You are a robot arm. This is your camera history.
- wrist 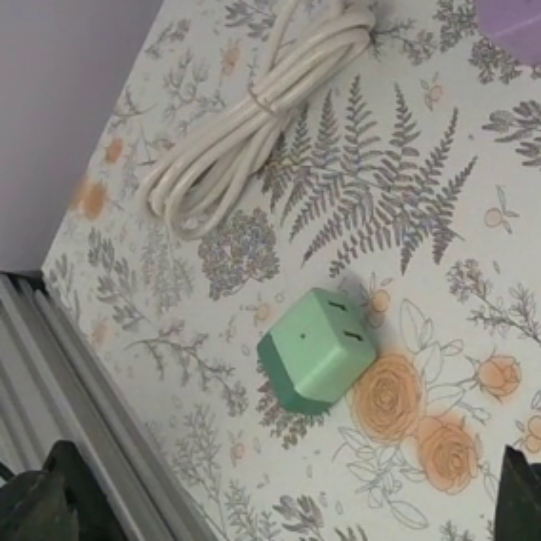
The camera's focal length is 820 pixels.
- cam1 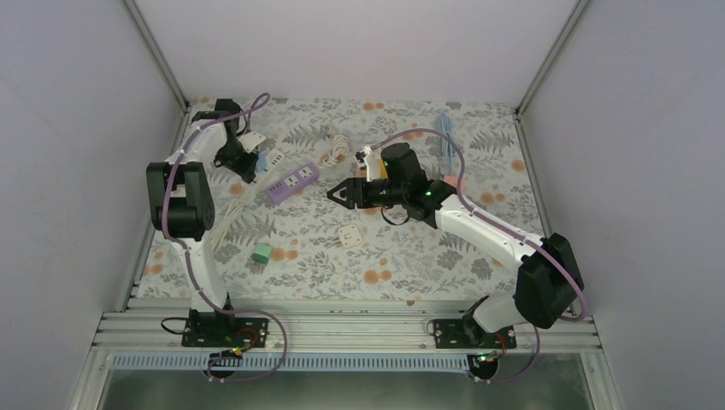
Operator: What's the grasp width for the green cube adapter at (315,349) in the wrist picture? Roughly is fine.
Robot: ~6 cm
